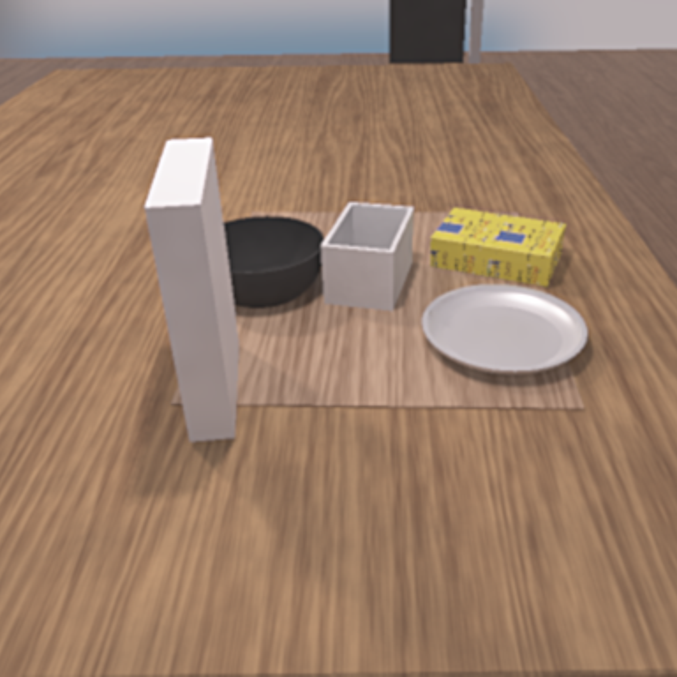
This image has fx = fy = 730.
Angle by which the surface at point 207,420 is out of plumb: 0°
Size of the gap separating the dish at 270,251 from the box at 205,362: 4.5 cm
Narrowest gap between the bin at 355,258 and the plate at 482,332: 3.9 cm
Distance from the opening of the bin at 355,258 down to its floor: 6.1 cm
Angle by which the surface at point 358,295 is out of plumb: 0°
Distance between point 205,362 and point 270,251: 30.5 cm
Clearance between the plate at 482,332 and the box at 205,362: 16.8 cm
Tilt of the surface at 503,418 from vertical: 89°
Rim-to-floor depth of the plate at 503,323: 1.3 cm
